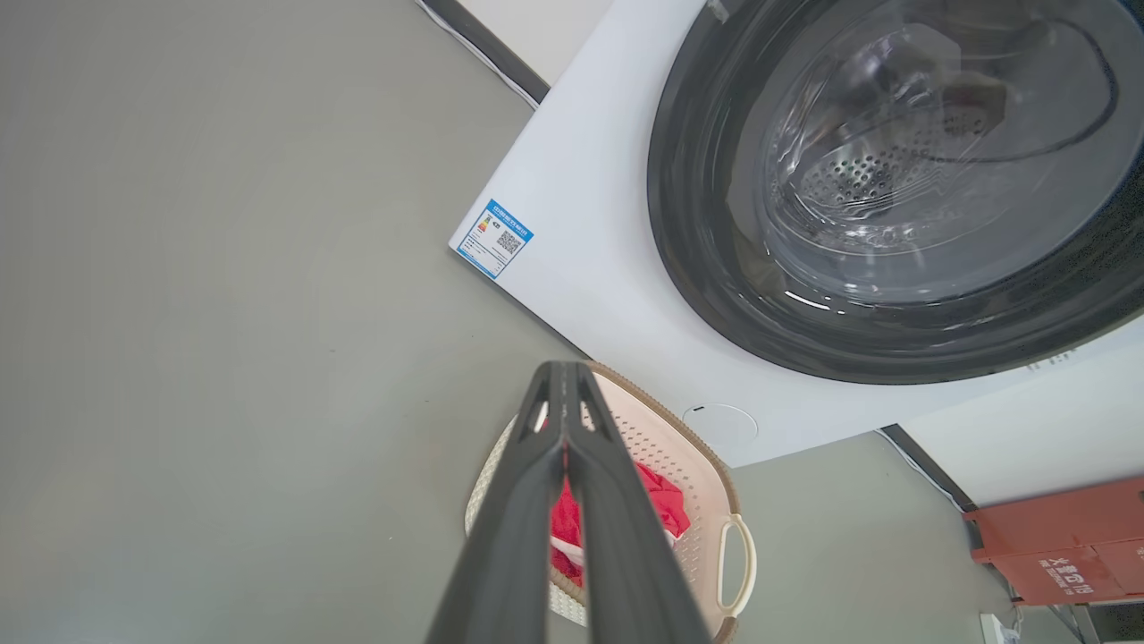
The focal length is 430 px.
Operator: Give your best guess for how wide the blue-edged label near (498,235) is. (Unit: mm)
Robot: 65 millimetres.
